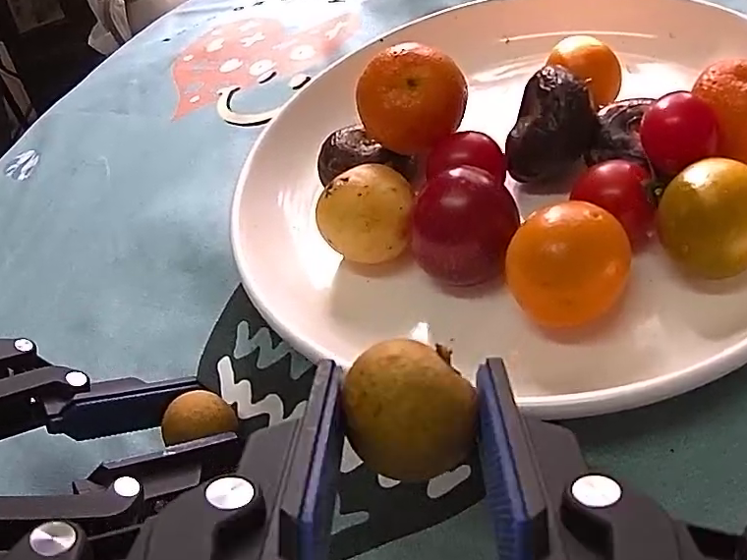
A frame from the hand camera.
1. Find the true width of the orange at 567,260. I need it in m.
0.038 m
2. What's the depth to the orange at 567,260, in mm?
170 mm
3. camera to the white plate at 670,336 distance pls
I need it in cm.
17.2 cm
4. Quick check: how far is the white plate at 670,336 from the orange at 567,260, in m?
0.042 m
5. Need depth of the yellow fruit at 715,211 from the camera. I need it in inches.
6.5 in
